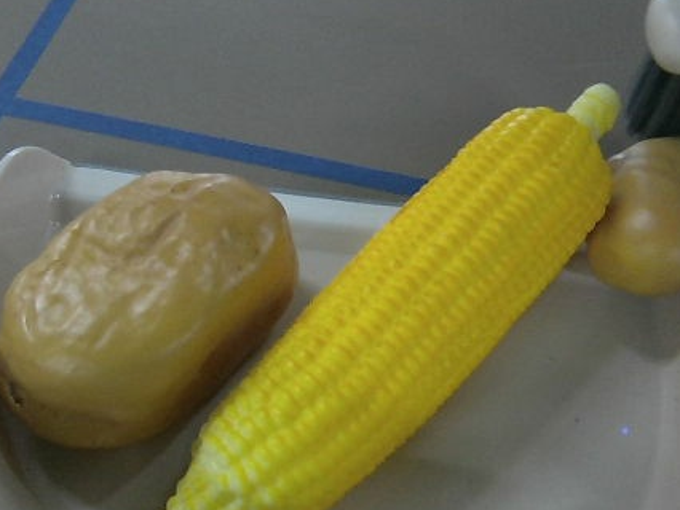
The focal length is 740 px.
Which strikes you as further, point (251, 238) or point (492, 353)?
point (492, 353)

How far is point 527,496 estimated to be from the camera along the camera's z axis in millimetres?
215

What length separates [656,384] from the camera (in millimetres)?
240

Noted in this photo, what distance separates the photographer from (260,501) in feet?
0.57

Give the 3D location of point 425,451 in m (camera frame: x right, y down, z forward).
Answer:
(0.026, 0.059, 0.221)

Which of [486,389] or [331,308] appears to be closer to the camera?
[331,308]

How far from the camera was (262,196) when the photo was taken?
0.21m

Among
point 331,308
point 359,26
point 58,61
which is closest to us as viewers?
point 331,308

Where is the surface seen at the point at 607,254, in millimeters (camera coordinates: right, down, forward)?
(83, 0, 234)

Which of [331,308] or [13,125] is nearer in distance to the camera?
[331,308]

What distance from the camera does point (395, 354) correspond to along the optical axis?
0.19 meters

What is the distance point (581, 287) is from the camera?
0.26 meters

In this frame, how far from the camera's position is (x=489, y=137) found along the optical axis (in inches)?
9.22

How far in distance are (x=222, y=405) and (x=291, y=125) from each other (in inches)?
5.60

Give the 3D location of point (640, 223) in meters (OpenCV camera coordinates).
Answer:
(0.092, -0.009, 0.230)

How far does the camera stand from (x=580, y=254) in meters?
0.26

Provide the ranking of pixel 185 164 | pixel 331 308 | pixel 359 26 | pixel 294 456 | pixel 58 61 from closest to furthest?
pixel 294 456 < pixel 331 308 < pixel 185 164 < pixel 58 61 < pixel 359 26

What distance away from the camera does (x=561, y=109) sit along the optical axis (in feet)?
1.04

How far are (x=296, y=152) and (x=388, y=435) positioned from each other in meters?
0.14

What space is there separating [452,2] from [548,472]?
0.745 ft

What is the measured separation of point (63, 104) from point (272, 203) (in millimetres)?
133

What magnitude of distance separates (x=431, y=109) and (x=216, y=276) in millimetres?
154
